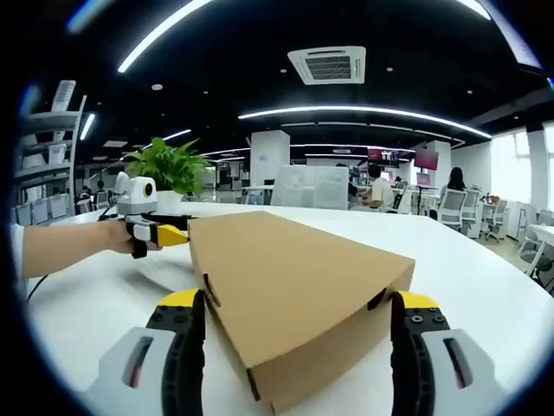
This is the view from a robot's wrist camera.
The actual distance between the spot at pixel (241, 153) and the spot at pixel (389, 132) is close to 4.5m.
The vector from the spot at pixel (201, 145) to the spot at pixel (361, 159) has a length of 5.0m.
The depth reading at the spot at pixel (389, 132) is 4.5m.
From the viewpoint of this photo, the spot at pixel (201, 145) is 4.9m away.
